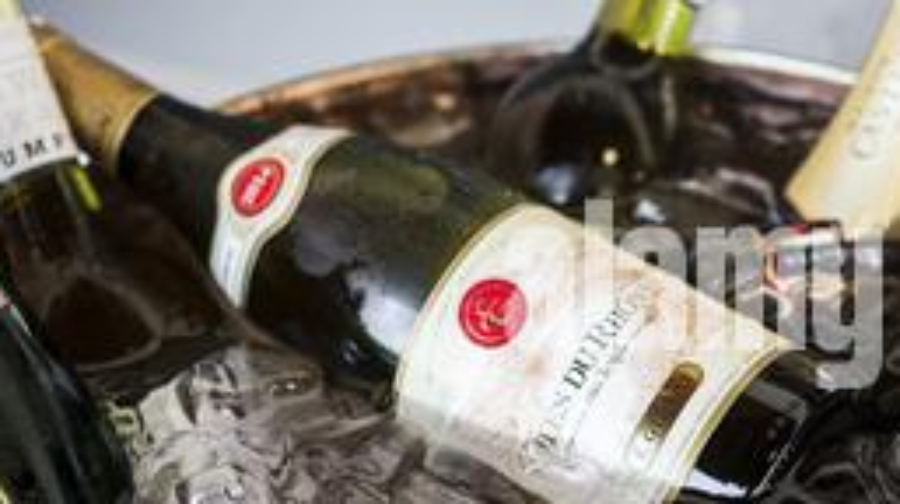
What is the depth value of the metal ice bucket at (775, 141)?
~92.4 cm
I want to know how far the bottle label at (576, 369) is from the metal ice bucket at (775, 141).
~20.7 cm
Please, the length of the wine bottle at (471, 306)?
~28.5 cm
